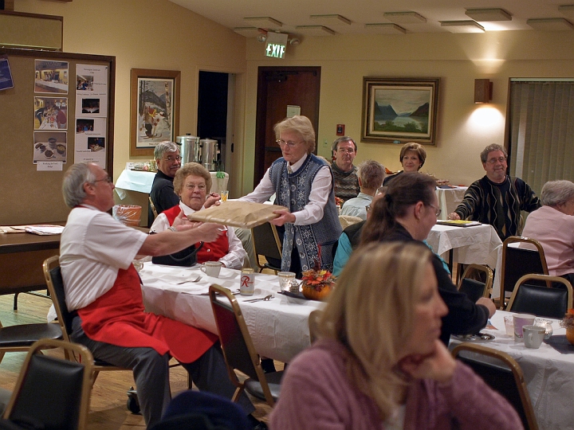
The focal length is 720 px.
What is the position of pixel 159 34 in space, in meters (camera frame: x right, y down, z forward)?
(-1.73, -2.43, 9.71)

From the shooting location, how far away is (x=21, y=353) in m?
4.60

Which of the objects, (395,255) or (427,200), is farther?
(427,200)

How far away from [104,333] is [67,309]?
23 cm

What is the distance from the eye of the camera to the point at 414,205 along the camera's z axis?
8.31 ft

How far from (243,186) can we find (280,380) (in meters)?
8.58

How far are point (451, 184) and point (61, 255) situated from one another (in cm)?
703

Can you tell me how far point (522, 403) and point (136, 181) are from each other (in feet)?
23.4

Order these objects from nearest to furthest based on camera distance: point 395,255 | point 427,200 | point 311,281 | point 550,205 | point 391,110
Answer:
point 395,255
point 427,200
point 311,281
point 550,205
point 391,110

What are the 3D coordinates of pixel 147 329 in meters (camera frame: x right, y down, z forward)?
(-0.62, 0.50, 3.18)

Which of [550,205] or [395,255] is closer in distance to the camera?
[395,255]

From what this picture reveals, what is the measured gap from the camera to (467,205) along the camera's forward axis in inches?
222

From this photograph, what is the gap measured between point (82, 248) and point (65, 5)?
647 centimetres

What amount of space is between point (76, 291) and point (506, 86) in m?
7.11

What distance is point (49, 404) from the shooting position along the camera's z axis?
2092 millimetres

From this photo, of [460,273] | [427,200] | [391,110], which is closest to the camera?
[427,200]

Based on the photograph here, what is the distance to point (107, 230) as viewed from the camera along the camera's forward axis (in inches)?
118

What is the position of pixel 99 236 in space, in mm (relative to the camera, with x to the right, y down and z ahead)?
(-778, 91, 2982)

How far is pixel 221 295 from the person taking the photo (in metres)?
3.24

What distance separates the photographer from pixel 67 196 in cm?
310

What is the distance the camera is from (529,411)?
227 cm

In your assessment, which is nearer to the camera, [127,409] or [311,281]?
[311,281]

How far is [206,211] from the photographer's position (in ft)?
11.2
